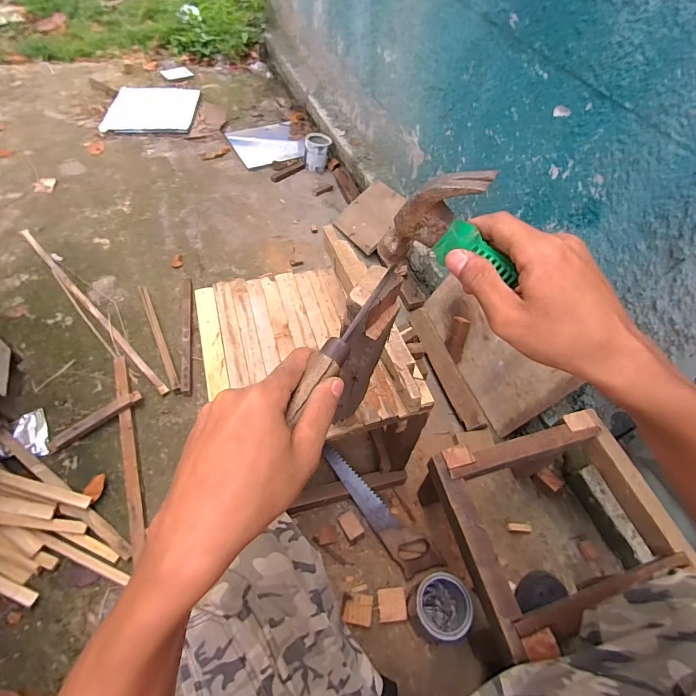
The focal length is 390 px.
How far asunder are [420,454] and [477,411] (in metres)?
0.195

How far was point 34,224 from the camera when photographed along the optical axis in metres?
1.462

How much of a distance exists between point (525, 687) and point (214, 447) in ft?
1.824

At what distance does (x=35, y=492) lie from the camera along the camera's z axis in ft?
2.928

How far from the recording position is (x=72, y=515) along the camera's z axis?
87.6 cm

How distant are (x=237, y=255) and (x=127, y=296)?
1.309ft

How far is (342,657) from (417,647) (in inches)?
15.80

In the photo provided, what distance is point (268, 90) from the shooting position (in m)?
2.248

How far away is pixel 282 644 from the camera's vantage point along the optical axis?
17.01 inches

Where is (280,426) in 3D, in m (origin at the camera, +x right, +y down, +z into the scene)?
(-0.041, 0.047, 0.235)

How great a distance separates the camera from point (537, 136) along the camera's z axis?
2.993 feet

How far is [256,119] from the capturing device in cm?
203.7

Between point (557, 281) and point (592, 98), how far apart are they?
784mm

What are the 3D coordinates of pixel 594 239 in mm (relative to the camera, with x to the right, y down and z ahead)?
(540, -239, 857)

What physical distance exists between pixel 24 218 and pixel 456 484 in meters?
1.789

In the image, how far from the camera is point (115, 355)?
116.2 cm

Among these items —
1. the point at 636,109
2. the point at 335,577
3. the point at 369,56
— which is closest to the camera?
the point at 636,109

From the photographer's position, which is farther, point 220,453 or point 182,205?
point 182,205

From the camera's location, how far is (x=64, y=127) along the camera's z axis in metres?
1.871

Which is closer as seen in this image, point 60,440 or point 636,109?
point 636,109

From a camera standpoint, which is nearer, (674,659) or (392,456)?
(674,659)

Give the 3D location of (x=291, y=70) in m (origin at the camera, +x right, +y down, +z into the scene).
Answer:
(-0.305, -1.491, 2.102)

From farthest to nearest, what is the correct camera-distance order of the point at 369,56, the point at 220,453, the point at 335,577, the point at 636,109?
the point at 369,56
the point at 335,577
the point at 636,109
the point at 220,453
